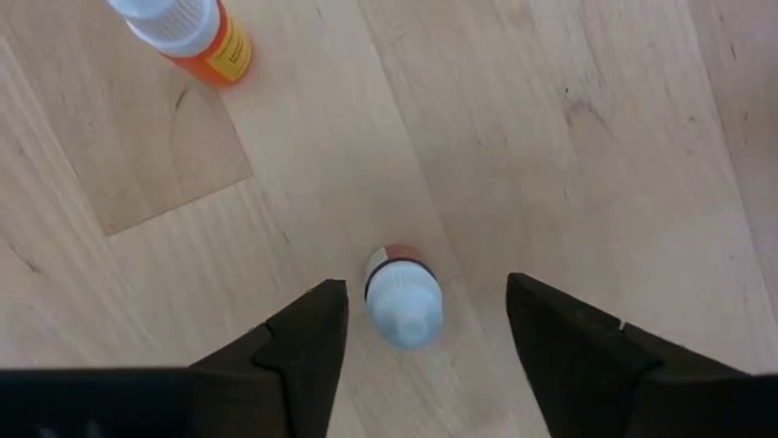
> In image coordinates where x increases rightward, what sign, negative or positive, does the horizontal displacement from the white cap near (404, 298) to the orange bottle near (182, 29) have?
negative
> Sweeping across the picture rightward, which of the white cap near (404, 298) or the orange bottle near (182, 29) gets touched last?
the white cap
